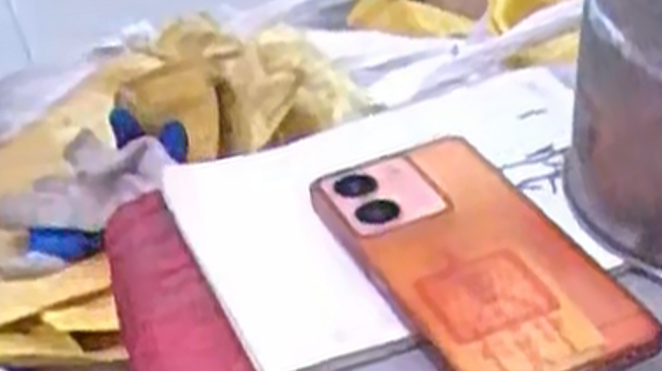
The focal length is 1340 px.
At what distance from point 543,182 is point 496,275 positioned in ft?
0.27

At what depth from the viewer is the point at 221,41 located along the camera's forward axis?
3.674ft

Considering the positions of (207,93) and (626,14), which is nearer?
(626,14)

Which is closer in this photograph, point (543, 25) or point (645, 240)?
point (645, 240)

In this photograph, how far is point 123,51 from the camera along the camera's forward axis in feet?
3.79

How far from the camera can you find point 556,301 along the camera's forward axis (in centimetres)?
48.4

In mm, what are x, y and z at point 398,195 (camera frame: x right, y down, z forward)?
(27, 4, 543)

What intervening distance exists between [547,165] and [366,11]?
28.04 inches

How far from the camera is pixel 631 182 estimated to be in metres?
0.52

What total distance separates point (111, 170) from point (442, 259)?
52.4 centimetres

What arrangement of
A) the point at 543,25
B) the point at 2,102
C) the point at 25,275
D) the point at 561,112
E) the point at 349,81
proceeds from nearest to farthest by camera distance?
the point at 561,112, the point at 543,25, the point at 25,275, the point at 349,81, the point at 2,102

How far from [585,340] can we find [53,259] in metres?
0.57

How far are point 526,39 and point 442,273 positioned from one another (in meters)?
0.38

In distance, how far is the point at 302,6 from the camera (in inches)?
48.63

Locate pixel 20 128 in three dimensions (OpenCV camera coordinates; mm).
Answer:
(-292, -54, 1267)

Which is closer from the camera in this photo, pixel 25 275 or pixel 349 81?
pixel 25 275

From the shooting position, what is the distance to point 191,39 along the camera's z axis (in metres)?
1.15

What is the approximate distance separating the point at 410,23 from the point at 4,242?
18.15 inches

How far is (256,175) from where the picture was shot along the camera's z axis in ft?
1.94

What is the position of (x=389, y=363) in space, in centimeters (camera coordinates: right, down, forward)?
(2.1, 6.5, 49.4)

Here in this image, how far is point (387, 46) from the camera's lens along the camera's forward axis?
113.0cm

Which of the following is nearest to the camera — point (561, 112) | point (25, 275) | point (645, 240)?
point (645, 240)

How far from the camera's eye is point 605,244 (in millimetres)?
544
